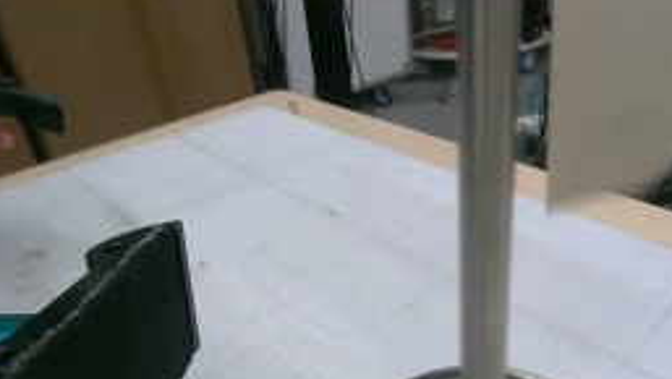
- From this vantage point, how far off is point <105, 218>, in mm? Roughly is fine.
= 562
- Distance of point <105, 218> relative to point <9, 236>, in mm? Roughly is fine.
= 83
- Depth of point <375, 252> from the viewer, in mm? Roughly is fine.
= 443
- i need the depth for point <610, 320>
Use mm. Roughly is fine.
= 334
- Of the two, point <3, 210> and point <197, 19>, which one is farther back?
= point <197, 19>
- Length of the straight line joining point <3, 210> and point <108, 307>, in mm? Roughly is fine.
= 616
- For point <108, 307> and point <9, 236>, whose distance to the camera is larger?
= point <9, 236>
